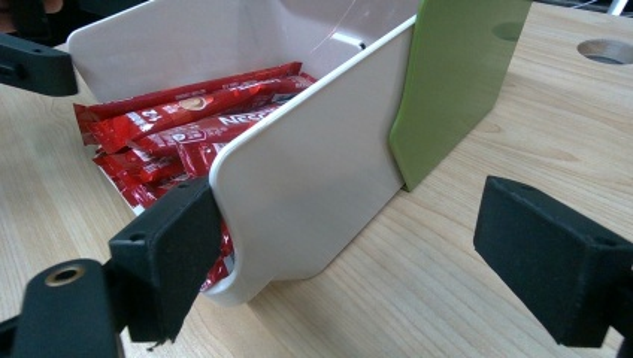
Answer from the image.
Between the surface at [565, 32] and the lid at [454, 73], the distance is 270 mm.
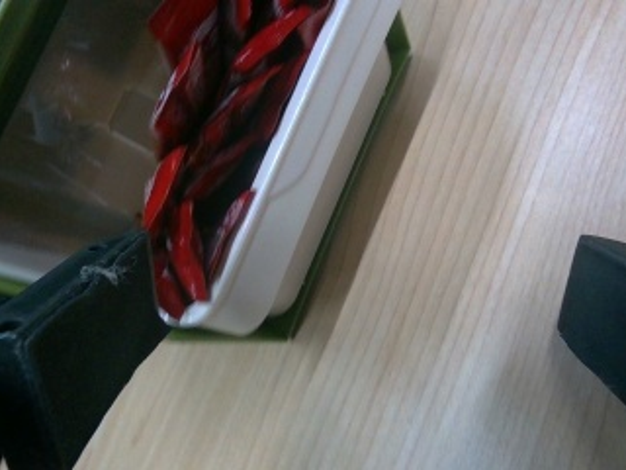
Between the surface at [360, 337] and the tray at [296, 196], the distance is 61 mm.
